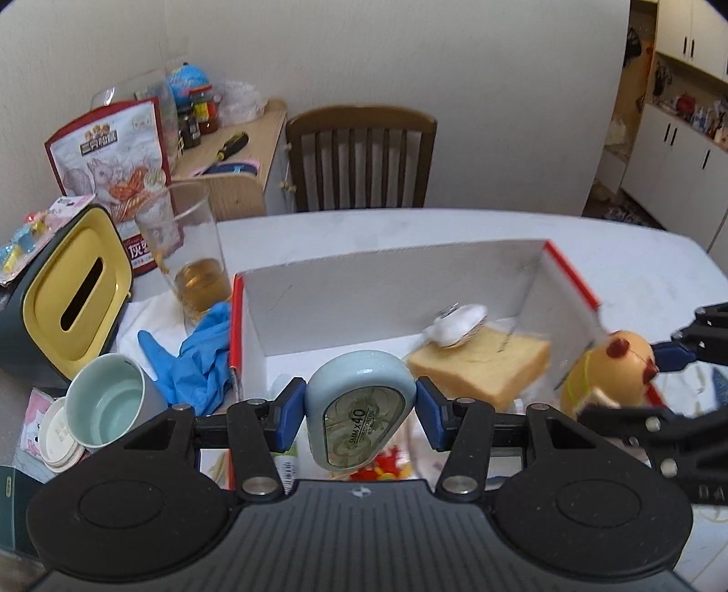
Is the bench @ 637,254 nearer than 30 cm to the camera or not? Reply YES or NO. NO
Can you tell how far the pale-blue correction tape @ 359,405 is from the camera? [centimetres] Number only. 14.2
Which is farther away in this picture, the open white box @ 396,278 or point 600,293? point 600,293
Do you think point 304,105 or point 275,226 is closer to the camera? point 275,226
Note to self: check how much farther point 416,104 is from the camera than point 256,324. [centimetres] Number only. 66.3
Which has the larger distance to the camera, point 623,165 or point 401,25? point 623,165
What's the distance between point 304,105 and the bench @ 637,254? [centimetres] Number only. 96.5
